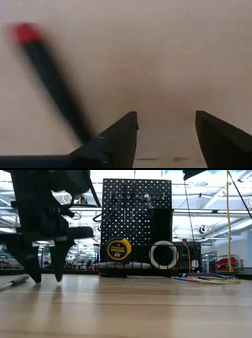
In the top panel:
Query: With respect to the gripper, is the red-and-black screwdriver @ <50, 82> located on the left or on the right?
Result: left
